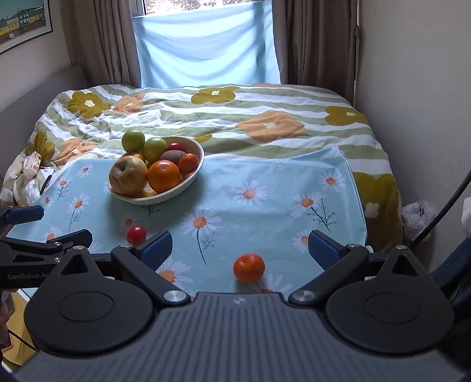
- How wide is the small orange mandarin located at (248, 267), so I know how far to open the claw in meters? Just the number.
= 0.040
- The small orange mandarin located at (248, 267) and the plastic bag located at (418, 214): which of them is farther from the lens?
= plastic bag
